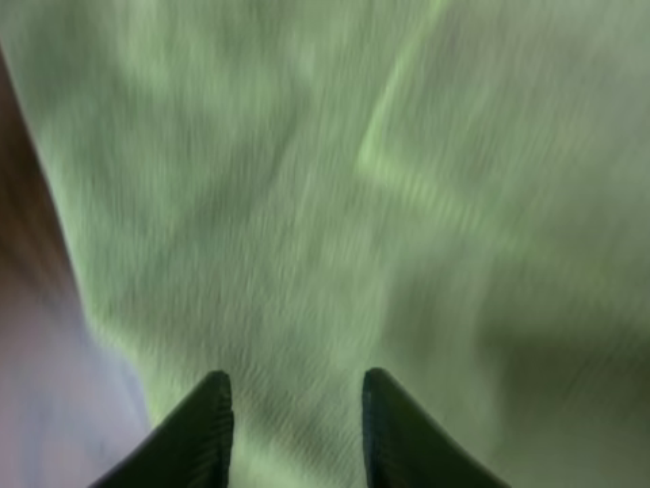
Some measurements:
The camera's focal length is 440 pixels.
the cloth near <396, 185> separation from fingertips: 7.8 centimetres
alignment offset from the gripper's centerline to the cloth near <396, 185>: right: 3.3 centimetres, up: 2.9 centimetres
